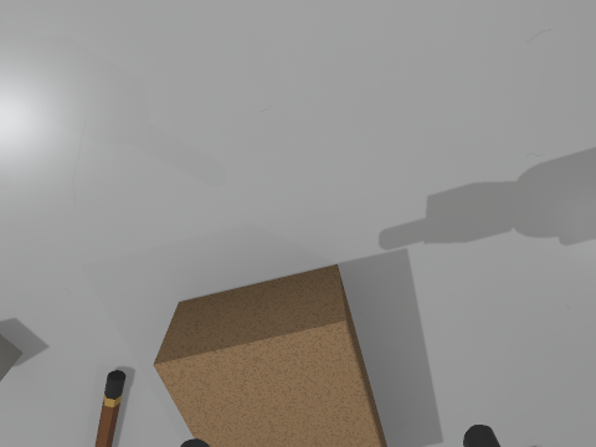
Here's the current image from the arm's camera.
extra camera distance point (551,427) compared to point (255,8):
9.9 cm
extra camera distance point (318,431) compared to point (242,29):
3.1 cm
extra camera distance point (507,378) compared to the box seen at (271,366):
6.3 cm
extra camera distance point (582,396) compared to point (549,170):
6.0 cm
Euclidean the box seen at (271,366)–point (582,396):
19.5 cm
point (551,427)–point (242,29) distance:
28.0 cm
3D distance between point (255,8) and point (549,170):
14.1 cm
